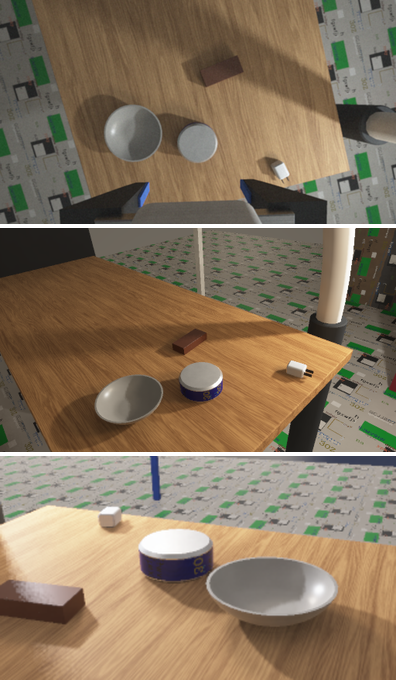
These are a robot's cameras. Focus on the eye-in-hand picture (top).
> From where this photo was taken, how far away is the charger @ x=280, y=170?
44.9 centimetres
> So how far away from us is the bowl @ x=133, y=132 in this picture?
45.5 centimetres
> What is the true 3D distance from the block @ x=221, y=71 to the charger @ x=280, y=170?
25.3 centimetres
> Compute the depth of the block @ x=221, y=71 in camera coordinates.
43.5 centimetres
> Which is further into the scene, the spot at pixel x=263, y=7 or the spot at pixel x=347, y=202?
the spot at pixel x=347, y=202
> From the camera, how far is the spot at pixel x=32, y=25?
122.4 centimetres
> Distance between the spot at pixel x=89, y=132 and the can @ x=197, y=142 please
24.6 centimetres
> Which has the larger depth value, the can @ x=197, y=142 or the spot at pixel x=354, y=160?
the spot at pixel x=354, y=160
